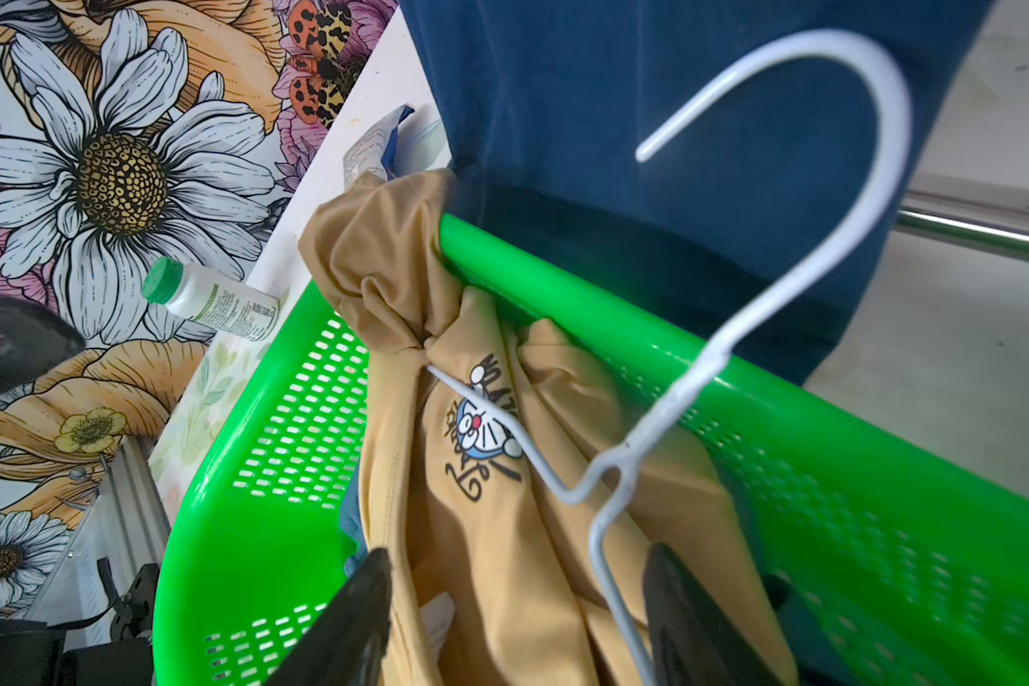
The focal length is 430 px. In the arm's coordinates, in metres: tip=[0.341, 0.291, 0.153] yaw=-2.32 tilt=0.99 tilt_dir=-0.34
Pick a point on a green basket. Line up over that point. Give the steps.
Green basket: pixel (580, 288)
Spot straight below the gripper: (606, 551)
Gap right in the picture ≈ -0.003 m
Gap up in the picture ≈ 0.084 m
Picture right, in the arm's axes = (cos(yaw), sin(yaw)) = (cos(-2.32), sin(-2.32)) = (-0.681, -0.732)
Picture up, in the arm's axes = (-sin(yaw), cos(yaw)) = (0.732, -0.681)
Move = gap right · picture right + gap up · picture up = -0.003 · (-0.681, -0.732) + 0.084 · (0.732, -0.681) = (0.064, -0.055) m
New position = tip + move = (0.341, 0.291) + (0.064, -0.055) = (0.405, 0.236) m
Length of the move = √(0.064² + (-0.055)²) = 0.084 m
Lined up already (within 0.02 m)? 0.084 ≥ 0.02, so no
